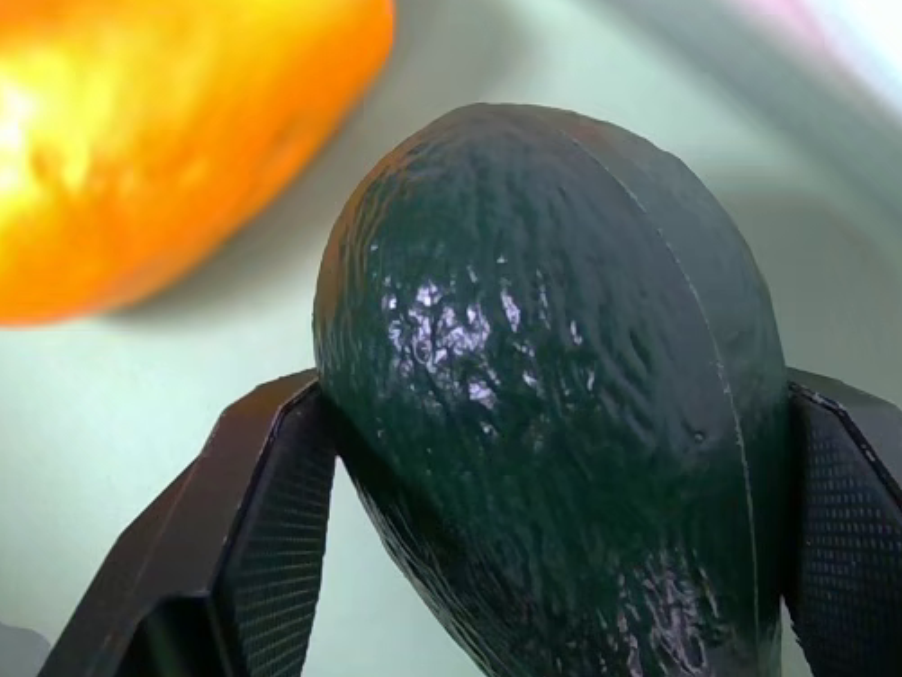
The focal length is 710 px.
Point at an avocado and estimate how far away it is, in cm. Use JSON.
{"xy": [548, 353], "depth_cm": 6.9}
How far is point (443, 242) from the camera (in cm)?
7.5
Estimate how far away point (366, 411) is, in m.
0.079
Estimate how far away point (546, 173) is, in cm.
7.6
